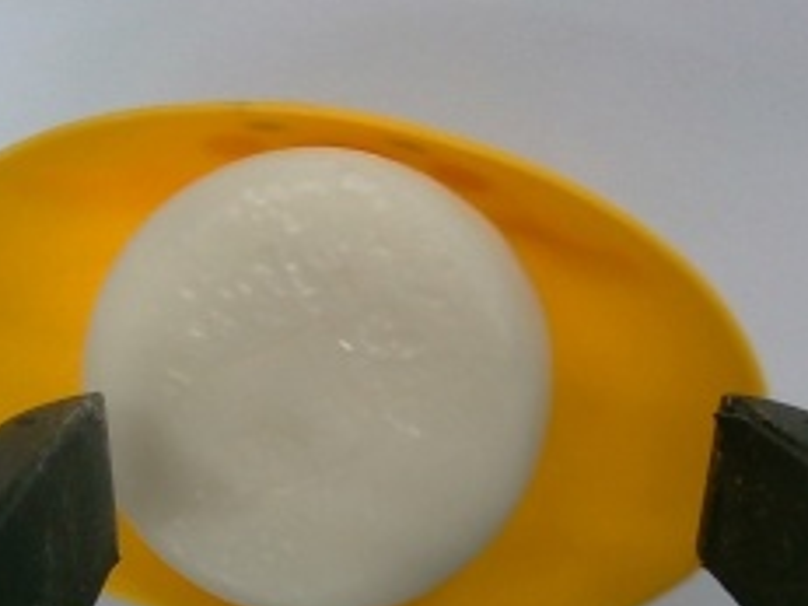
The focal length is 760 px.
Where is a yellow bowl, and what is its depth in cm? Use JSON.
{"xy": [12, 246], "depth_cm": 11.6}
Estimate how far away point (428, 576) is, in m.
0.099
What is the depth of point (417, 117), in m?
0.146
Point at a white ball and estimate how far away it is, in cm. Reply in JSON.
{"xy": [320, 352], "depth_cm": 9.5}
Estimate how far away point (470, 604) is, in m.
0.112
